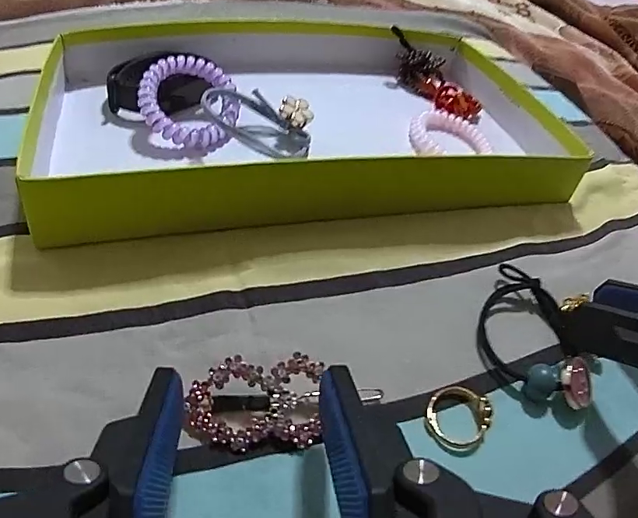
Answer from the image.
* **pink rhinestone hair clip pixel:** (256, 411)
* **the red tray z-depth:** red tray not found
* **lime green tray position in the image:** (303, 194)
